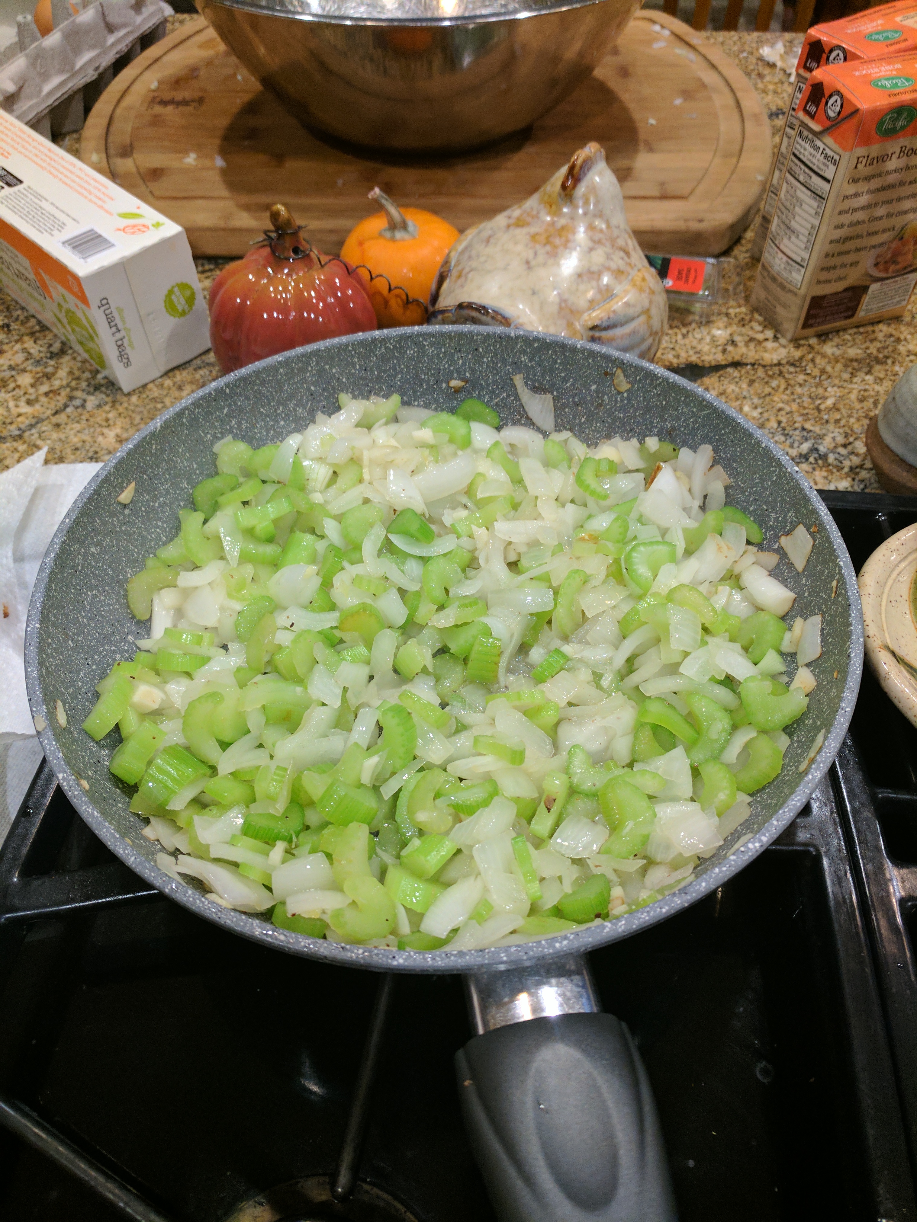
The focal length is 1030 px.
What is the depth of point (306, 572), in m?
0.409
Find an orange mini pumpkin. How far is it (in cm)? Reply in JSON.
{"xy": [399, 258], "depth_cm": 53.5}
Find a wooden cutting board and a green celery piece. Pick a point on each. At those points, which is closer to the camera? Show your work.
Wooden cutting board: at (273, 158), depth ≈ 63.4 cm
Green celery piece: at (625, 817), depth ≈ 33.5 cm
Depths: 33.5 < 63.4
Answer: green celery piece
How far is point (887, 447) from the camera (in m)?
0.482
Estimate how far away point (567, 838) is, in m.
0.339
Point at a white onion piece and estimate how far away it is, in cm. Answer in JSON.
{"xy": [229, 885], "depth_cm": 32.7}
